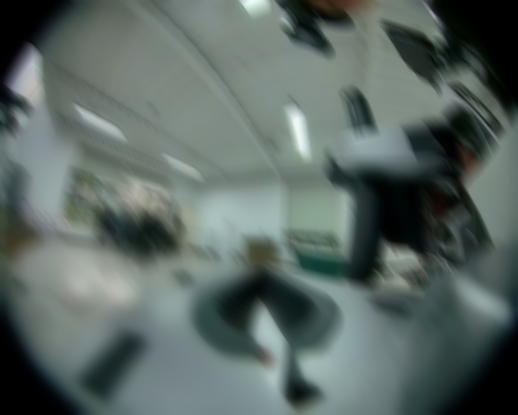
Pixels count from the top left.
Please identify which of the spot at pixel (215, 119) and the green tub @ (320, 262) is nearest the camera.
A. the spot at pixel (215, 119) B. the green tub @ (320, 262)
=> A.
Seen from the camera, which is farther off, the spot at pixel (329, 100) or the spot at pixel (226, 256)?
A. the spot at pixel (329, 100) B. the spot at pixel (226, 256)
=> B.
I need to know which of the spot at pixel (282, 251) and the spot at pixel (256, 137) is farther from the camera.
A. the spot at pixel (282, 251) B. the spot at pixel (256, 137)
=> A.
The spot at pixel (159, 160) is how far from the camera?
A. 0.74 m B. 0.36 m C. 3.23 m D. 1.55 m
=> C.
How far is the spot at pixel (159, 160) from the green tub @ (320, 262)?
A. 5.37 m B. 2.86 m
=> A.
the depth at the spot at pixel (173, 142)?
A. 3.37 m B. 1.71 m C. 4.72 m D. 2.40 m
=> D.
